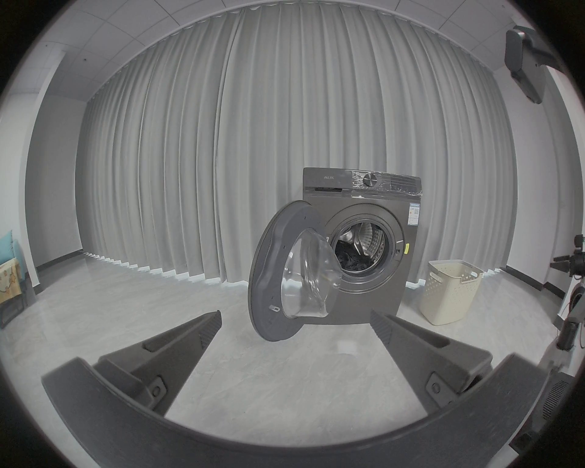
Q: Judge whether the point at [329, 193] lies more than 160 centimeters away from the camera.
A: no
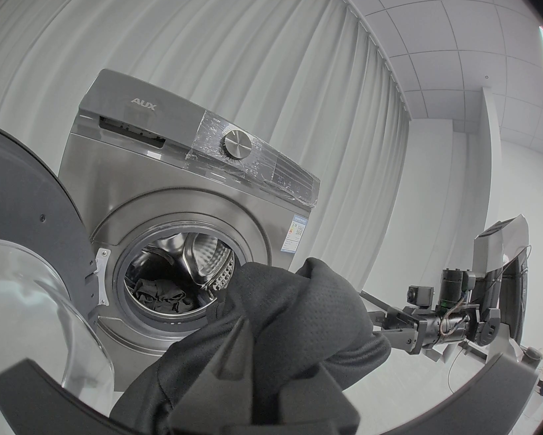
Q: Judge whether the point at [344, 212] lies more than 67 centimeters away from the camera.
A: yes
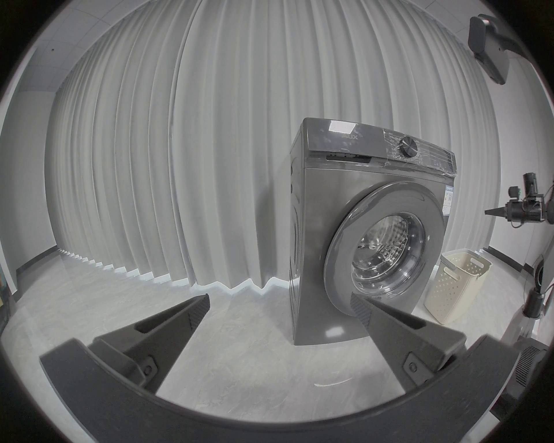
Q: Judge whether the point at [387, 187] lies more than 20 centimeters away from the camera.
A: yes
